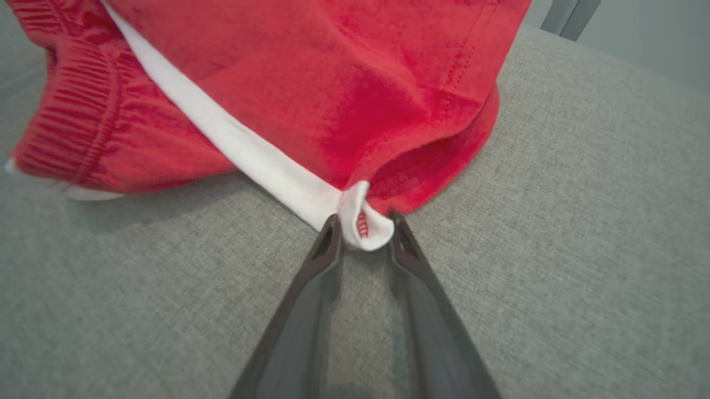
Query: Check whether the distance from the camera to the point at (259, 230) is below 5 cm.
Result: no
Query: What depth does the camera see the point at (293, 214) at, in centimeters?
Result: 10.2 cm
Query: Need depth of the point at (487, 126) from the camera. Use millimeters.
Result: 120 mm
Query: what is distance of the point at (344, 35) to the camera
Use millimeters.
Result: 114 mm
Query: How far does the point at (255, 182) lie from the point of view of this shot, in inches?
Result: 4.3 in
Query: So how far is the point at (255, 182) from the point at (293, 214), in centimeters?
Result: 2.2 cm
